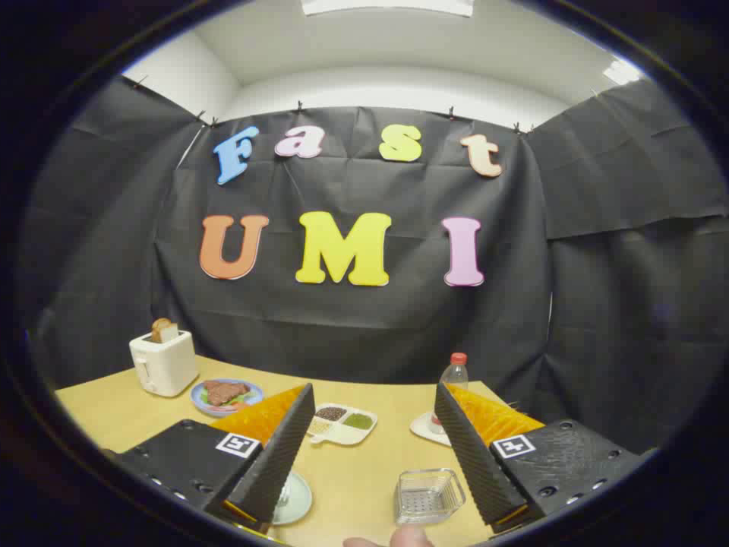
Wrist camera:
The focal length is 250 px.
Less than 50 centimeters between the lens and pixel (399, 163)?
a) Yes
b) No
b
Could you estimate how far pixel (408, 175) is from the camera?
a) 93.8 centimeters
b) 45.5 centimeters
a
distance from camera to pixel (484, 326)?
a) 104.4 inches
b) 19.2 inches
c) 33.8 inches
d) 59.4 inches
c
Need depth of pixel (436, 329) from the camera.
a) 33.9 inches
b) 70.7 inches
a
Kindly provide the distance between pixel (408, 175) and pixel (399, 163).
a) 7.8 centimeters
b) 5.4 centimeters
a
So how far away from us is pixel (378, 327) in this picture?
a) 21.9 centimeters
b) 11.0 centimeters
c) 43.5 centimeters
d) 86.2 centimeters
d
